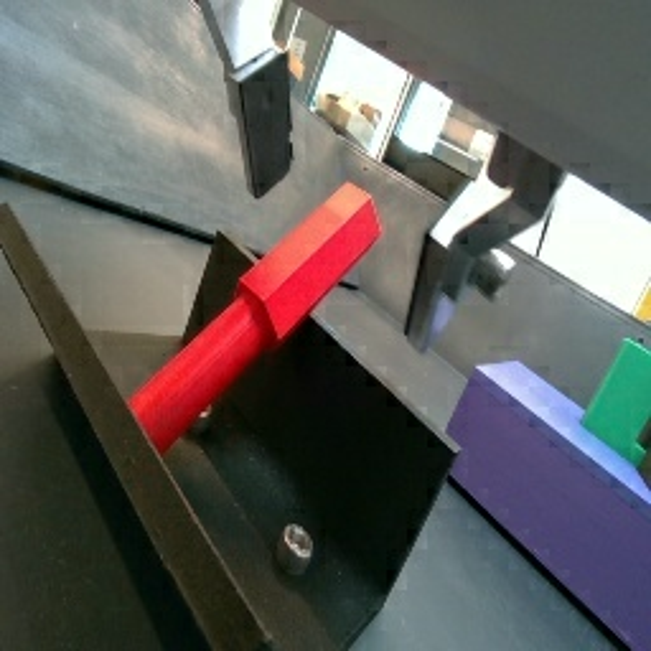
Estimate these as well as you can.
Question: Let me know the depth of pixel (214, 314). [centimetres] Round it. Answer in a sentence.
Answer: Pixel (214, 314) lies at roughly 17 cm from the camera.

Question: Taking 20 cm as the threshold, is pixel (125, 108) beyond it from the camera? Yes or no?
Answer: Yes.

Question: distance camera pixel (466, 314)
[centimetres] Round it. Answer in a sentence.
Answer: Seen from the camera, pixel (466, 314) lies at a depth of 53 cm.

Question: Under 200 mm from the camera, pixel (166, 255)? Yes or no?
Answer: No.

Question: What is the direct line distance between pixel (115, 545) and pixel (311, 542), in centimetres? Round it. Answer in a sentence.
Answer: The 3D distance between pixel (115, 545) and pixel (311, 542) comes to 5 cm.

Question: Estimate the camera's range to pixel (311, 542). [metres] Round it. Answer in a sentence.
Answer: The z-distance from the camera to pixel (311, 542) is 0.11 m.

